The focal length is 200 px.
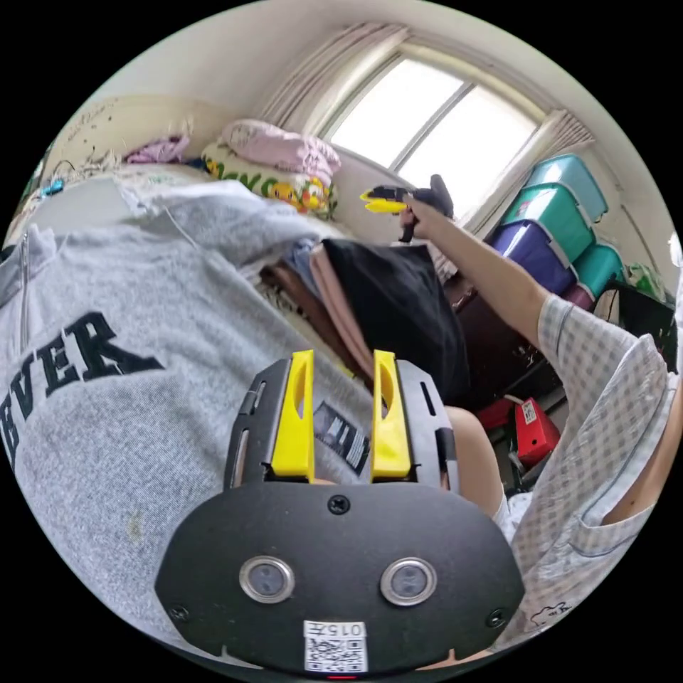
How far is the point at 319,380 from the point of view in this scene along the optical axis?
290 mm

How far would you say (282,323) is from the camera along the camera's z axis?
318 mm

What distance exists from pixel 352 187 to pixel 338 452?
2122 millimetres

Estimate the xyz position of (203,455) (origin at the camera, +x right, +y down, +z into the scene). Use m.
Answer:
(-0.133, 0.101, 0.145)

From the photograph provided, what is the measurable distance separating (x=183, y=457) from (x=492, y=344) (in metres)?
1.34

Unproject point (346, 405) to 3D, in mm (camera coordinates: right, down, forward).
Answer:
(3, 82, 284)

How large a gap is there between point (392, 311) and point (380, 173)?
1889 millimetres

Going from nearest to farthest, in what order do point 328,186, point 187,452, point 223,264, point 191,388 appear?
1. point 187,452
2. point 191,388
3. point 223,264
4. point 328,186

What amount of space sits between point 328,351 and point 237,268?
25.1cm

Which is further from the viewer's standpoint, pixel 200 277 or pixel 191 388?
pixel 200 277

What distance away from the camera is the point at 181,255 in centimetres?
27.2

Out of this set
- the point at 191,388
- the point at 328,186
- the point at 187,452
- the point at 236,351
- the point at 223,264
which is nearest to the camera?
the point at 187,452

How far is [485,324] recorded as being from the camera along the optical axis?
3.233 feet

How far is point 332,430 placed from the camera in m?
0.25

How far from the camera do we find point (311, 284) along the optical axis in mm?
373

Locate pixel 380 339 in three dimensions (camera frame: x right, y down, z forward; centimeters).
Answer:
(6.6, -1.6, 36.4)

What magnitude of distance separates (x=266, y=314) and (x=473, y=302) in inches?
43.85

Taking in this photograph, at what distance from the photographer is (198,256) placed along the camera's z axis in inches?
11.36

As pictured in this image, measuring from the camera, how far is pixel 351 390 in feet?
1.00

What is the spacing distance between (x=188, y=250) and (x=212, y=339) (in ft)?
0.69

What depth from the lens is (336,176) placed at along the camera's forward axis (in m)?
1.53

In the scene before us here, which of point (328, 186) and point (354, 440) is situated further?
point (328, 186)

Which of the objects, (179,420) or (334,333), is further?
(334,333)
